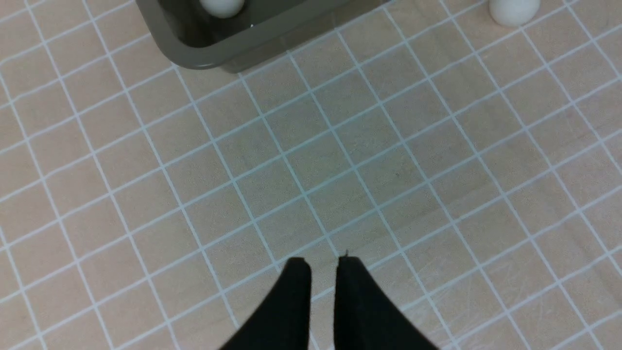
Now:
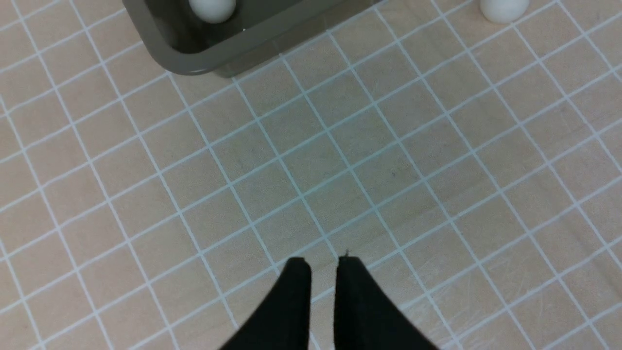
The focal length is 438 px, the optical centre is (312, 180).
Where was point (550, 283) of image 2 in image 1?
[551, 289]
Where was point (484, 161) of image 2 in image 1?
[488, 165]
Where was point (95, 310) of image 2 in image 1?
[94, 303]
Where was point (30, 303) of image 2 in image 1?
[29, 293]
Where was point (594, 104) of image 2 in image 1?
[600, 111]
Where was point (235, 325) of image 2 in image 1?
[235, 324]
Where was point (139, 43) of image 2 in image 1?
[146, 35]
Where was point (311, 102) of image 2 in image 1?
[317, 100]
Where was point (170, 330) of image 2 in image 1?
[169, 325]
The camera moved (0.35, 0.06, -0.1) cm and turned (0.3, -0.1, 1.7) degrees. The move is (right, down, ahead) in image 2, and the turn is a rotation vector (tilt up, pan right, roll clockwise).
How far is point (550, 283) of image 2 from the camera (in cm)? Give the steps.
Same point in image 1: (551, 289)
Lens distortion: small
With the camera's turn undone = (551, 289) rotated by (-0.3, 0.1, -1.7) degrees = (555, 284)
Shift in x = 555 - 550 = 5 px, too small to triangulate
Estimated depth ≈ 34.8 cm
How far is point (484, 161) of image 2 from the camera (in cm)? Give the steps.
Same point in image 1: (488, 165)
Lens distortion: small
With the camera's turn undone = (488, 165) rotated by (-0.3, 0.1, -1.7) degrees = (488, 162)
Shift in x = 488 - 484 = 4 px, too small to triangulate
Estimated depth ≈ 37.0 cm
